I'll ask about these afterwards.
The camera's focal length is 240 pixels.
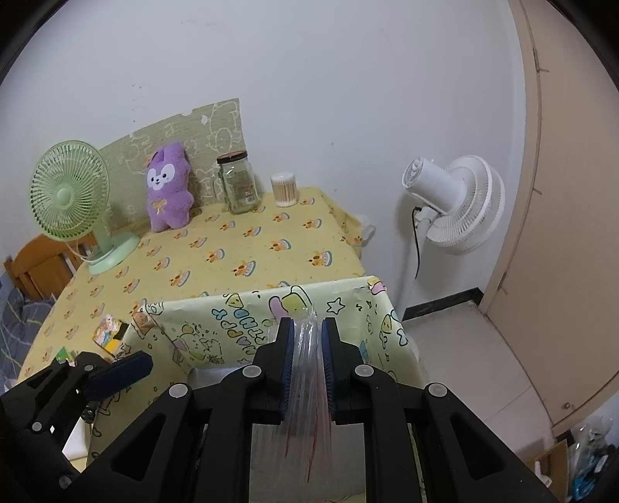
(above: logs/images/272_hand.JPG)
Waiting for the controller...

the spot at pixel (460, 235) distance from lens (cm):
48.5
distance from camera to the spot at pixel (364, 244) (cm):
78.4
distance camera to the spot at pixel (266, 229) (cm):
45.8
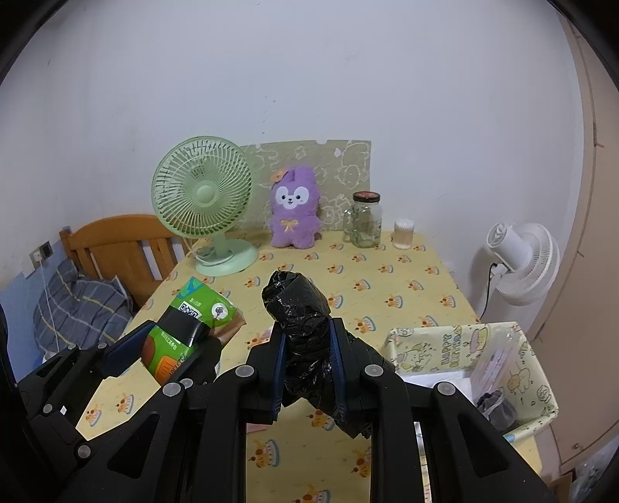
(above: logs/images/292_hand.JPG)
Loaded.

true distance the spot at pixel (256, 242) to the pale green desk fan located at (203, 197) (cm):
29.7
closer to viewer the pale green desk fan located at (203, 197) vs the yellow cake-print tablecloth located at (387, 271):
pale green desk fan
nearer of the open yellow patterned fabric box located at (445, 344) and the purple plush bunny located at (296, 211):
open yellow patterned fabric box
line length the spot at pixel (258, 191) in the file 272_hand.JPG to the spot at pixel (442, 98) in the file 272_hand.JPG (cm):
64.2
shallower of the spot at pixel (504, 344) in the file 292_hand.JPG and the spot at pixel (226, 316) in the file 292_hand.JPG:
spot at pixel (226, 316) in the file 292_hand.JPG
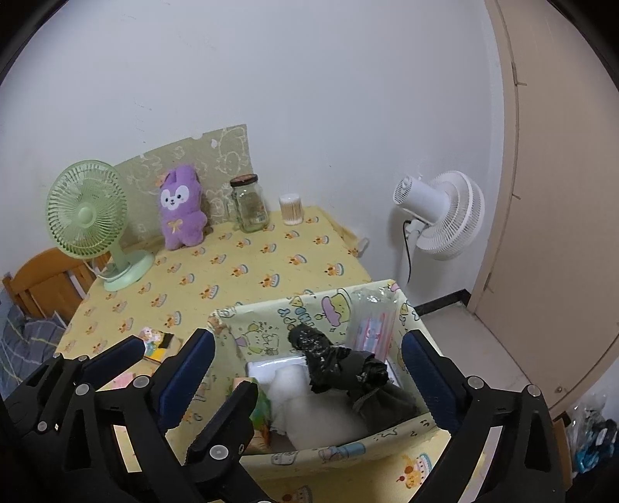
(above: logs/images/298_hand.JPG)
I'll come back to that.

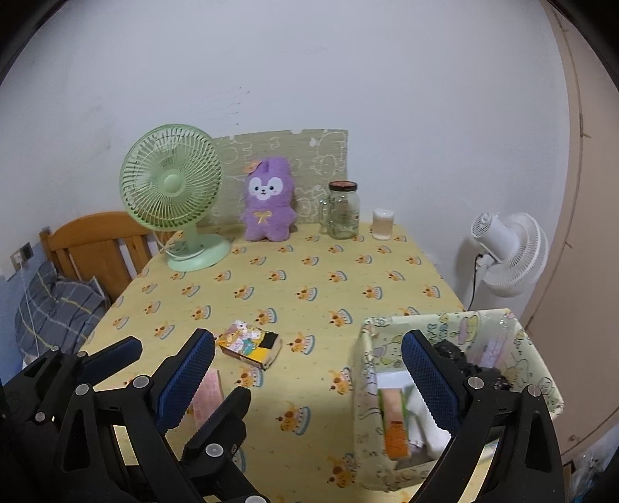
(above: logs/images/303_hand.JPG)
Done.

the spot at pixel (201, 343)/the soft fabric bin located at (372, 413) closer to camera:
spot at pixel (201, 343)
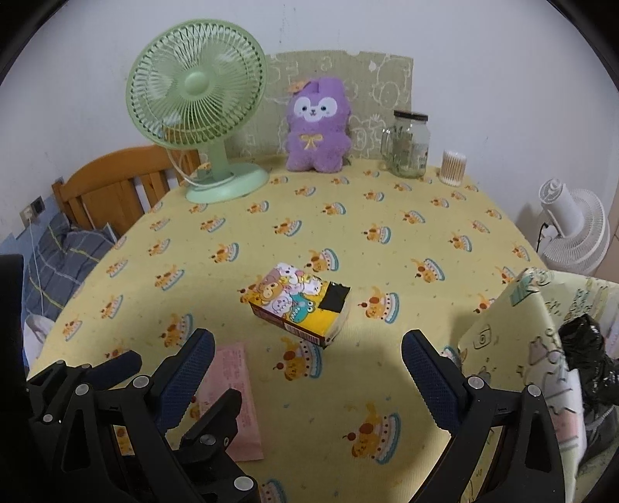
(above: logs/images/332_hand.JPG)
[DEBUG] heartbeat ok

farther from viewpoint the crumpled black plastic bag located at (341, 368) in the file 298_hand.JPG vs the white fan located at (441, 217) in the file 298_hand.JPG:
white fan
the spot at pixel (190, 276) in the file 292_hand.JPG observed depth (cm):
55.3
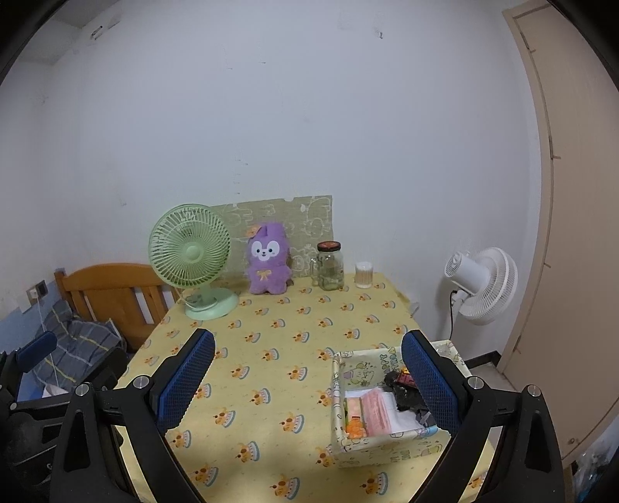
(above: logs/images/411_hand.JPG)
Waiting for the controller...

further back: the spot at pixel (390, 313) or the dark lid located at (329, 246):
dark lid located at (329, 246)
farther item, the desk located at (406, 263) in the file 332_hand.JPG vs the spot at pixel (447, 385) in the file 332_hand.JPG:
desk located at (406, 263) in the file 332_hand.JPG
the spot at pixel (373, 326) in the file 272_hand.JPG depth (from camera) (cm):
15.8
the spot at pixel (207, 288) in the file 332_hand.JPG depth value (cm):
23.4
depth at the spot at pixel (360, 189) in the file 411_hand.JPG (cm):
74.4
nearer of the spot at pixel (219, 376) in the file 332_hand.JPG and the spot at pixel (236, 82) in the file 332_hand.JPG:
spot at pixel (219, 376) in the file 332_hand.JPG
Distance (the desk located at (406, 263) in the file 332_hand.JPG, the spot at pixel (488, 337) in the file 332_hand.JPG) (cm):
14.4
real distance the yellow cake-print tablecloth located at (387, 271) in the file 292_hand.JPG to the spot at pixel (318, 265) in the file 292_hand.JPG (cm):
16.3
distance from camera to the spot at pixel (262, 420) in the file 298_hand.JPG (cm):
17.5
